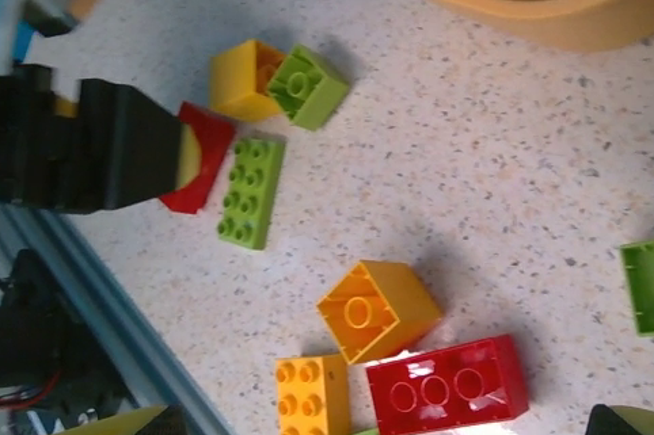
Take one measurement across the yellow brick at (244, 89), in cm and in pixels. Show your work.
True span ≈ 4.5 cm
Edges: (243, 119), (248, 41)
Span in the image = sqrt((248 - 243)^2 + (119 - 41)^2) = 78 px
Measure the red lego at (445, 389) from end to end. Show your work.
True span ≈ 6.6 cm
Edges: (374, 404), (523, 373)
Span in the image = sqrt((523 - 374)^2 + (404 - 373)^2) = 152 px
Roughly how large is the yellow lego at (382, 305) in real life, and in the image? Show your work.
True span ≈ 4.7 cm
Edges: (336, 338), (419, 279)
Span in the image = sqrt((419 - 336)^2 + (338 - 279)^2) = 102 px
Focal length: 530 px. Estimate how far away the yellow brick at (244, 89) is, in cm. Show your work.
Distance = focal length * true span / span in the image = 530 * 4.5 / 78 = 30.6 cm
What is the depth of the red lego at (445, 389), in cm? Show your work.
Distance = focal length * true span / span in the image = 530 * 6.6 / 152 = 23.0 cm
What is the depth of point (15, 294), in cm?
47.1
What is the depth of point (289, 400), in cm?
26.3
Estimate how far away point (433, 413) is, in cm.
22.0
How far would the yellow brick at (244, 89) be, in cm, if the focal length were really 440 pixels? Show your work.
Distance = focal length * true span / span in the image = 440 * 4.5 / 78 = 25.4 cm
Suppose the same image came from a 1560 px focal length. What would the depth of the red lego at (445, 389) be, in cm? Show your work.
Distance = focal length * true span / span in the image = 1560 * 6.6 / 152 = 67.7 cm
